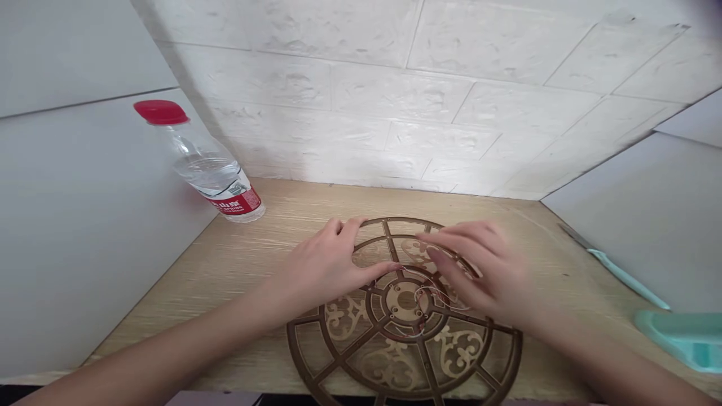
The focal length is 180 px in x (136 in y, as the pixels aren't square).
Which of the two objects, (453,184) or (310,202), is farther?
(453,184)

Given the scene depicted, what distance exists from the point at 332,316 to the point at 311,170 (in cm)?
35.2

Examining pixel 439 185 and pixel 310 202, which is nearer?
pixel 310 202

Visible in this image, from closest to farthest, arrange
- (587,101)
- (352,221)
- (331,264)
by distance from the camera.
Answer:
(331,264) < (352,221) < (587,101)

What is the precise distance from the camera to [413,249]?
23.5 cm

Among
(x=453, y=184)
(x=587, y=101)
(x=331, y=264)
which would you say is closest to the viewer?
(x=331, y=264)

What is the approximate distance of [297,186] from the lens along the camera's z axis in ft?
1.38

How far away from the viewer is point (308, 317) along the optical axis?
0.19 meters

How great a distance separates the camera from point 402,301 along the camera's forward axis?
23.6 cm

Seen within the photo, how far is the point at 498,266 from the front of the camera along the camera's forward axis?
0.14 meters

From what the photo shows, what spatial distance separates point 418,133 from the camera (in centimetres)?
32.1

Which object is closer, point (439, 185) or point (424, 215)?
point (424, 215)

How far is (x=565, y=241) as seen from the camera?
35.1 centimetres

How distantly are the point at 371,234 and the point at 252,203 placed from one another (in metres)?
0.21

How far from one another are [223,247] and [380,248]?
0.808 feet

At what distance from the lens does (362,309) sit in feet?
0.64

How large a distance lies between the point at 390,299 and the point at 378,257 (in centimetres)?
6.1

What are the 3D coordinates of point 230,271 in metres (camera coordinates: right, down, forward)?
(-0.191, 0.129, 0.253)

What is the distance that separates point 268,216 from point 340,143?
23.0cm

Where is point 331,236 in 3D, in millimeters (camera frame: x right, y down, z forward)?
(-37, 50, 200)

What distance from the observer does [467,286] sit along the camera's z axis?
0.15 meters

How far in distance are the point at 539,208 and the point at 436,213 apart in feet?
0.93

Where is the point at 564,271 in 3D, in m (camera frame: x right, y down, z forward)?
(0.333, 0.150, 0.296)
